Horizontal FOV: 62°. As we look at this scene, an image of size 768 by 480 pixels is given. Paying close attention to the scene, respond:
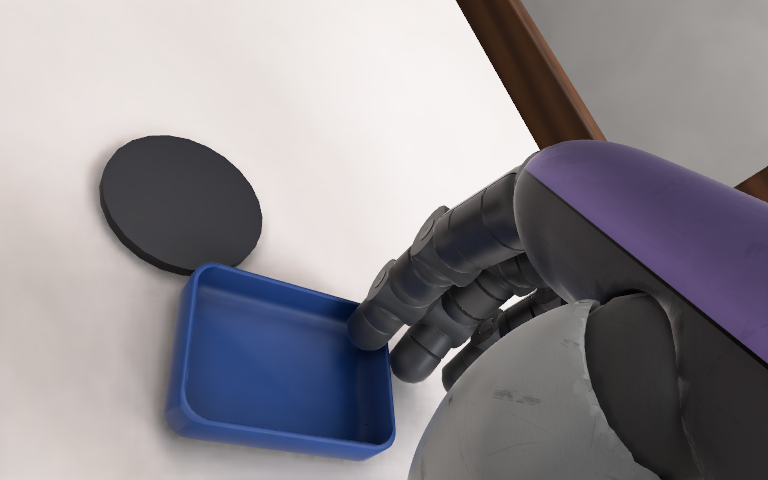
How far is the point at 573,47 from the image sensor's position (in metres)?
2.664

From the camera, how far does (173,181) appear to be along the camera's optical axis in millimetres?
337

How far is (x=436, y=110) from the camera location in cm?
55.7

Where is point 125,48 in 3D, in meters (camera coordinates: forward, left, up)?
(0.381, 0.154, 0.114)

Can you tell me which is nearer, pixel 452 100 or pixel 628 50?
pixel 452 100

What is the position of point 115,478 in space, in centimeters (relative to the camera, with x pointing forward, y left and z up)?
(25.3, 10.6, -9.5)

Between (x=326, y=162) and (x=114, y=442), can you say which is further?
(x=326, y=162)

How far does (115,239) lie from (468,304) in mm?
175

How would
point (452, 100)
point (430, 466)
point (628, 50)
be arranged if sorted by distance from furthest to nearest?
point (628, 50) > point (452, 100) > point (430, 466)

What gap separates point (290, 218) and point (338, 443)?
0.145 metres

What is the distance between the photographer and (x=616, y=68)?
2.525 metres

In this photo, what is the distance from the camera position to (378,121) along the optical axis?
49.5cm

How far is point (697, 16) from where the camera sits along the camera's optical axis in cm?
229.4

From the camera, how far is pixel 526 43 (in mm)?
902

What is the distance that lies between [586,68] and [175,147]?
8.350ft

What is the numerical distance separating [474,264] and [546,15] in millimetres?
2760

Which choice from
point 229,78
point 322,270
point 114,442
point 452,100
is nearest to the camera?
point 114,442

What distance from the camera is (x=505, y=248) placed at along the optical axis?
9.53 inches

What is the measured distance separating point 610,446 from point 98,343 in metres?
0.231

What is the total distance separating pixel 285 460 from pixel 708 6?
2.482 m

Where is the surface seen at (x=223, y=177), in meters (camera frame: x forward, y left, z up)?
(0.359, 0.090, 0.035)

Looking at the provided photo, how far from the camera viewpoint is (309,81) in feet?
1.544

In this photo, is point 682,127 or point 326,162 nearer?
point 326,162
